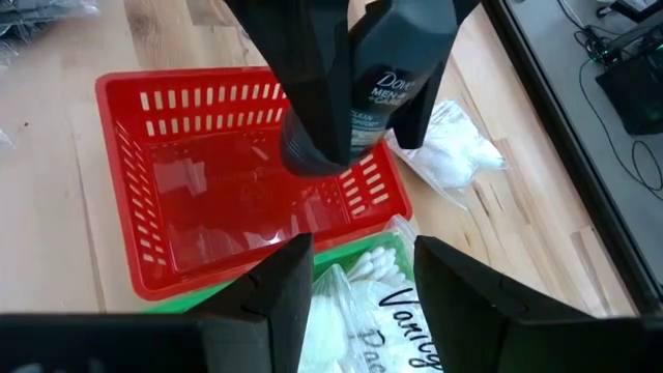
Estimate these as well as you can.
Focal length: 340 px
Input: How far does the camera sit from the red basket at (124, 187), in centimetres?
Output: About 15.2 centimetres from the camera.
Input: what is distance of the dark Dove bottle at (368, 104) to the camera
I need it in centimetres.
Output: About 12.1 centimetres from the camera.
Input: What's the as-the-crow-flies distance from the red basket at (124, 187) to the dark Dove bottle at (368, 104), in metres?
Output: I'd say 0.116 metres.
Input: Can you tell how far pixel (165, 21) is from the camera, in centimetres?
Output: Around 25.1 centimetres.
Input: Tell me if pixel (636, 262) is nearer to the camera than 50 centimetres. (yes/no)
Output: Yes
